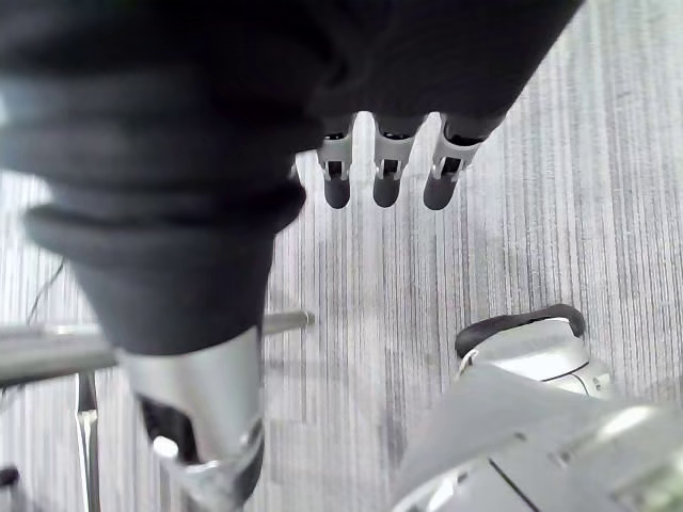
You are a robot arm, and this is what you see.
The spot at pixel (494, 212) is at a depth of 532 millimeters.
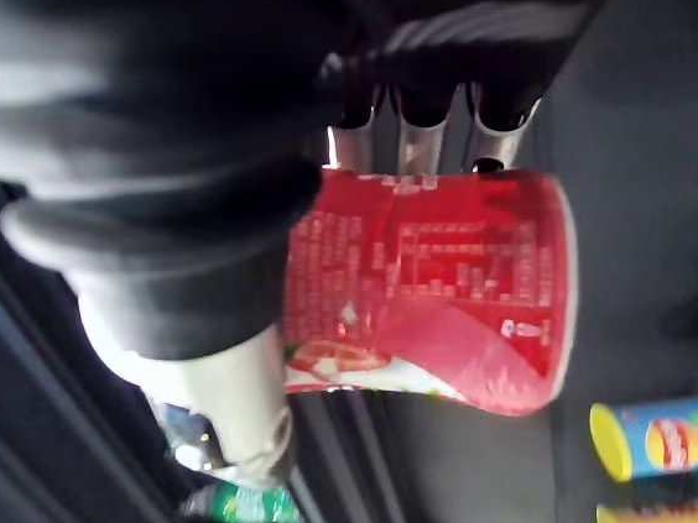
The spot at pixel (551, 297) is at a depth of 82 millimeters.
